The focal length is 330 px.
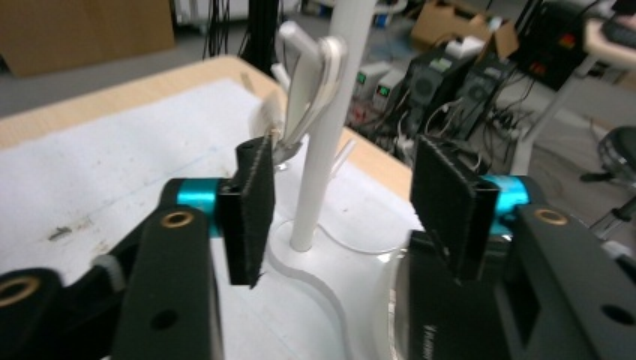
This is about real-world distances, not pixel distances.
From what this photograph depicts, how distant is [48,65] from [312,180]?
1.751m

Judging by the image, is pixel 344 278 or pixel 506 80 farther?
pixel 506 80

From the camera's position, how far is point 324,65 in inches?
6.00

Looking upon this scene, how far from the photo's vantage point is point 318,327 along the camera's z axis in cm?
26.4

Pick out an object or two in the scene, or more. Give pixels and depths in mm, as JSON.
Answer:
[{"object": "pole", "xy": [321, 158], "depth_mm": 220}, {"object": "fob", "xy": [305, 86], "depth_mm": 164}]

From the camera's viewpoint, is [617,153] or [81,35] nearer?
[617,153]

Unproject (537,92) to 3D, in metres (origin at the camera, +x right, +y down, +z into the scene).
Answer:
(1.463, -0.581, 2.150)

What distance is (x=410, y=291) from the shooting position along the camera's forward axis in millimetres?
202

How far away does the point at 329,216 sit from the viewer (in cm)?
34.5

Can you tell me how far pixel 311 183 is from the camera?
237mm

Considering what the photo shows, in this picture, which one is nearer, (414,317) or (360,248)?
(414,317)

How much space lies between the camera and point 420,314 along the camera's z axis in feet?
0.673

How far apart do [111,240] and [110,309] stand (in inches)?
10.60

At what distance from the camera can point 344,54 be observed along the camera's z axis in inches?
6.36

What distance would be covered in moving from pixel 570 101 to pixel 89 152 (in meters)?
1.742

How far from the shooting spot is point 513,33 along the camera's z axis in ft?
7.407

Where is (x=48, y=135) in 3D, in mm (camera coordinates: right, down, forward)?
(-302, -49, 364)

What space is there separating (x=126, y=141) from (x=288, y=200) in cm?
20.3
